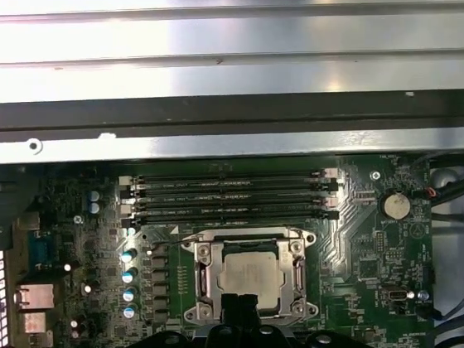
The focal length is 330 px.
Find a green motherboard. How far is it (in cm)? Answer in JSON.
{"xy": [131, 224], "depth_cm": 23.3}
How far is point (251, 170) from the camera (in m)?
0.250
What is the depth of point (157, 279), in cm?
24.4
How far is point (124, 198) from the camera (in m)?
0.233
